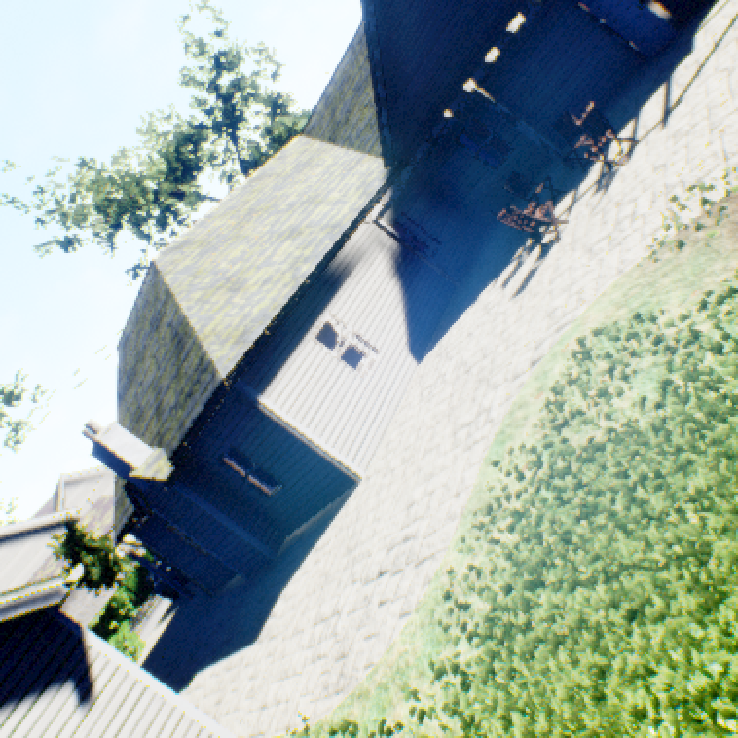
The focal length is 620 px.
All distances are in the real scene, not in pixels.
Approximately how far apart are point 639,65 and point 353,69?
10.9 m

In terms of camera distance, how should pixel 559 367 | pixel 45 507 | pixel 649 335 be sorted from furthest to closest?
1. pixel 45 507
2. pixel 559 367
3. pixel 649 335

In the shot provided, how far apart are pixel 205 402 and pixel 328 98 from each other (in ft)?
50.8

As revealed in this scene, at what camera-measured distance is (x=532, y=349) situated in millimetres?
9145

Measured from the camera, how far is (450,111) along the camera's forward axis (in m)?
14.1

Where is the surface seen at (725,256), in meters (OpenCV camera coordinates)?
(3.49, -1.14, 6.03)

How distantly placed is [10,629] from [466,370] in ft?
26.0

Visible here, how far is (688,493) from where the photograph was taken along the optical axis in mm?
4554

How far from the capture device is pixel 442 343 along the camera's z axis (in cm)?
1458

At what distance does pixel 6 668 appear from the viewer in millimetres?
9151

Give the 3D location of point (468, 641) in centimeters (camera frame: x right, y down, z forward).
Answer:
(87, 234, 600)

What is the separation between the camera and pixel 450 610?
6.63 m

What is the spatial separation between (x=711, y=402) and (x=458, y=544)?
11.4ft

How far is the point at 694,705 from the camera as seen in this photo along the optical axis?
3683mm

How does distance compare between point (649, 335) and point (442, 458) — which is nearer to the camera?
point (649, 335)

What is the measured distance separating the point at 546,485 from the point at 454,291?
11676 millimetres

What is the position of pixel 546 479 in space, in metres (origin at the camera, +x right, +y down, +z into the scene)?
(1.73, 1.03, 6.39)

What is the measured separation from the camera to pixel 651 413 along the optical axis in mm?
5601

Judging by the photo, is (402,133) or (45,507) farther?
(45,507)

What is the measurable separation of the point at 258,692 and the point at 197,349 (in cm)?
683

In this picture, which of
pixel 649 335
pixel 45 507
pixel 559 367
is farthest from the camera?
pixel 45 507

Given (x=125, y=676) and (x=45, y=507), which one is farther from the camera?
(x=45, y=507)

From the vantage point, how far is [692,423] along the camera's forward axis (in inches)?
193
